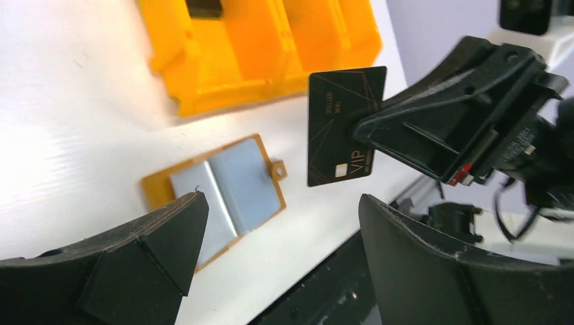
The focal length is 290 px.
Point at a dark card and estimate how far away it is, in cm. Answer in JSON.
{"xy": [345, 91], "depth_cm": 18.9}
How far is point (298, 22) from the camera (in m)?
0.422
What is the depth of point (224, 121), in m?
0.335
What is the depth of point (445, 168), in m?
0.215
